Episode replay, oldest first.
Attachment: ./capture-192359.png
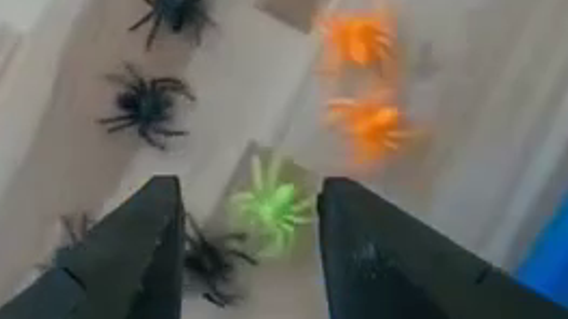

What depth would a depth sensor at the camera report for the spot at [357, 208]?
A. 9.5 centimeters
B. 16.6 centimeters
A. 9.5 centimeters
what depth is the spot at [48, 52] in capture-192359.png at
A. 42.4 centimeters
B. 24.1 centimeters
B. 24.1 centimeters
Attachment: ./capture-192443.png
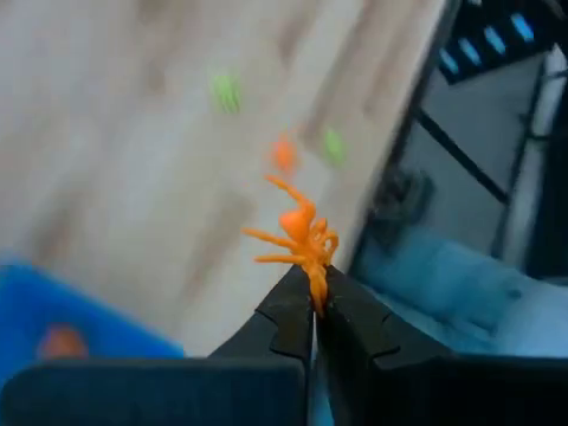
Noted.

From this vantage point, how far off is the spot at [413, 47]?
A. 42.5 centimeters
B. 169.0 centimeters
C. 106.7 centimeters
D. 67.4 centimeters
A. 42.5 centimeters
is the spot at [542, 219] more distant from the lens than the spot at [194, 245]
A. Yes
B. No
A. Yes
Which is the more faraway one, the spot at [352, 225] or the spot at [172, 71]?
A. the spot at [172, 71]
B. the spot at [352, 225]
B. the spot at [352, 225]
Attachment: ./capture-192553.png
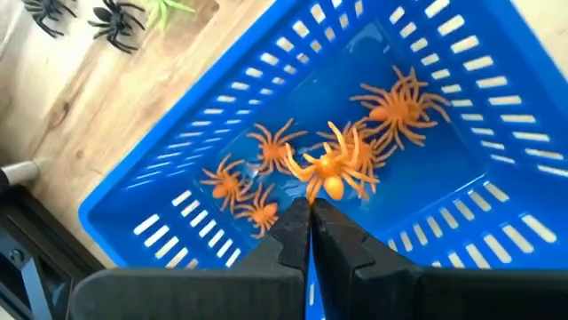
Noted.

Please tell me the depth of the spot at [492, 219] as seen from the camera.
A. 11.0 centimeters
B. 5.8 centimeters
A. 11.0 centimeters
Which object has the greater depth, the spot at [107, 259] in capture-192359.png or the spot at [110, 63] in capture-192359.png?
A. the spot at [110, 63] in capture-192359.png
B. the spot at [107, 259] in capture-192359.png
A. the spot at [110, 63] in capture-192359.png
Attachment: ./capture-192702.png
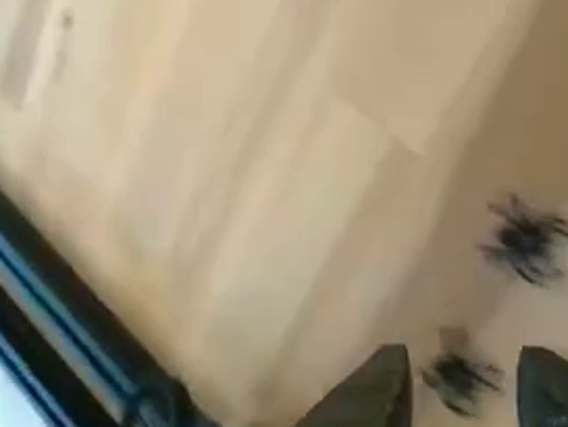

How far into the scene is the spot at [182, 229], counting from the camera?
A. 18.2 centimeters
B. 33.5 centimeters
B. 33.5 centimeters
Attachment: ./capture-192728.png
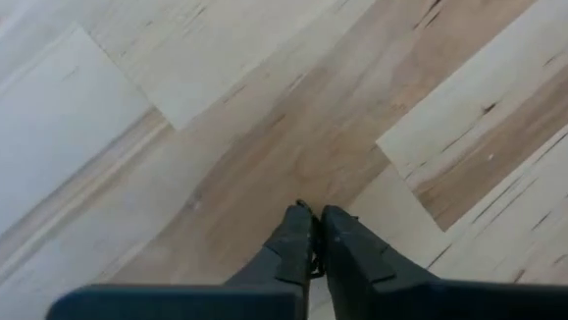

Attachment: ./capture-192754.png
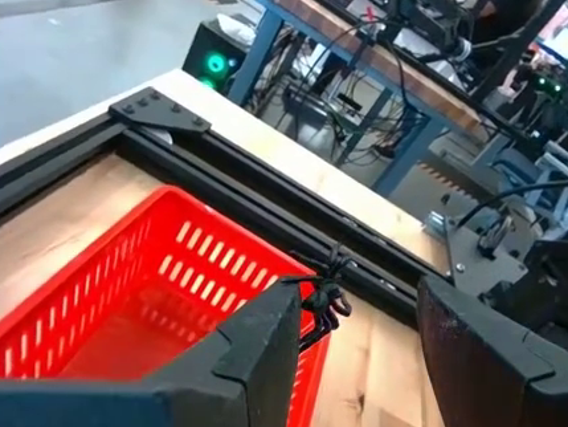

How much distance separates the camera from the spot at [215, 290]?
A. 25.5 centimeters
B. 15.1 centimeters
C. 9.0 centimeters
A. 25.5 centimeters
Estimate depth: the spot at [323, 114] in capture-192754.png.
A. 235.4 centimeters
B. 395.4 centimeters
A. 235.4 centimeters
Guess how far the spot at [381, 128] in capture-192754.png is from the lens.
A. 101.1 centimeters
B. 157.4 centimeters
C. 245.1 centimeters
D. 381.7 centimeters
C. 245.1 centimeters
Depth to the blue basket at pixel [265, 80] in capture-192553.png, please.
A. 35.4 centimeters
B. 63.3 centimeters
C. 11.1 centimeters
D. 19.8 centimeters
C. 11.1 centimeters
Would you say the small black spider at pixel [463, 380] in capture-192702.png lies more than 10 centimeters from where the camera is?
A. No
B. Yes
B. Yes
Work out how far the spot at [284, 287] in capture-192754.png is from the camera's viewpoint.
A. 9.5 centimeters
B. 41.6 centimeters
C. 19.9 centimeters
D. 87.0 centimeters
A. 9.5 centimeters
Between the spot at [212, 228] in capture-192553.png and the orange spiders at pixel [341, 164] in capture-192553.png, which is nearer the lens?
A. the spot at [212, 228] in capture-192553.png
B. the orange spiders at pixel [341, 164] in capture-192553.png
B. the orange spiders at pixel [341, 164] in capture-192553.png
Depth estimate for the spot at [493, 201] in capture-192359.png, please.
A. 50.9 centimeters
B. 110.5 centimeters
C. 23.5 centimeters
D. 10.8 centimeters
C. 23.5 centimeters
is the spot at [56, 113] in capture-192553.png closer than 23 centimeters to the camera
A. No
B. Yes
B. Yes
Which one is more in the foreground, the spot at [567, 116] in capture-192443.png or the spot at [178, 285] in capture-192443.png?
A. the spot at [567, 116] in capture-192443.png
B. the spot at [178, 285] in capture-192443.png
B. the spot at [178, 285] in capture-192443.png
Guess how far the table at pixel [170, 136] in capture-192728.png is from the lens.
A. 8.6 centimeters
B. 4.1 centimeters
A. 8.6 centimeters
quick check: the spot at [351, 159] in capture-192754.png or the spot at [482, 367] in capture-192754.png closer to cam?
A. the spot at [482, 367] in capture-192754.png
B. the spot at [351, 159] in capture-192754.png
A. the spot at [482, 367] in capture-192754.png
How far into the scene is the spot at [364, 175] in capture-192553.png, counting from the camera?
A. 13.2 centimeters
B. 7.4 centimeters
A. 13.2 centimeters
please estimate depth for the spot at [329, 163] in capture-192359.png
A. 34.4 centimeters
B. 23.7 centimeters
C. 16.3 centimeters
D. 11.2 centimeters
B. 23.7 centimeters
